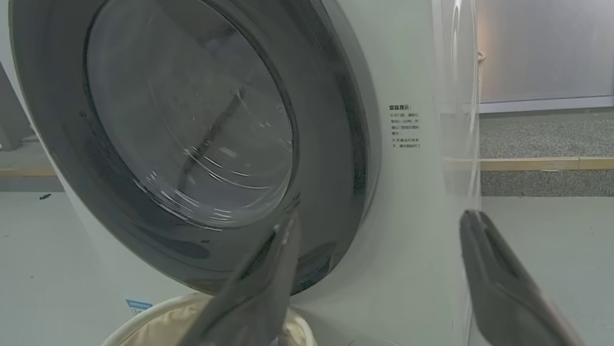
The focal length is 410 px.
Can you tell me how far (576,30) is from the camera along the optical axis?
97.2cm

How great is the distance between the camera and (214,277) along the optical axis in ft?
1.797

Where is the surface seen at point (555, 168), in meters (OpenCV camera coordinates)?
(0.572, -0.008, 0.867)

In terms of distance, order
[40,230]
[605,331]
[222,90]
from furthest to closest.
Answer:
1. [40,230]
2. [605,331]
3. [222,90]

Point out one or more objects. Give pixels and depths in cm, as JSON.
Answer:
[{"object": "door", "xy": [190, 99], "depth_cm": 52.6}]

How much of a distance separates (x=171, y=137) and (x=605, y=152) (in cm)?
89.7

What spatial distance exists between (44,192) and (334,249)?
1.636 meters

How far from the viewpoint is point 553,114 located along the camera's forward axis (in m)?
1.050

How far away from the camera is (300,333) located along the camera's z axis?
519 mm

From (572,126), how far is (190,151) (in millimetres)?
952

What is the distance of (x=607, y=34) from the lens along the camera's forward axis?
0.948 m

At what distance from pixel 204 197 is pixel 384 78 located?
12.71 inches

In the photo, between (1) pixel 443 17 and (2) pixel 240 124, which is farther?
(2) pixel 240 124

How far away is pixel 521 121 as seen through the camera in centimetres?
106.7

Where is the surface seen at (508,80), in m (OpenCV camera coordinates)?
(0.572, -0.265, 1.092)

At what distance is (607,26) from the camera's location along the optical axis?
942 millimetres

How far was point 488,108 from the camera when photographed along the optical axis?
1.112 metres

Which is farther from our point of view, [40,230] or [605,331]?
[40,230]
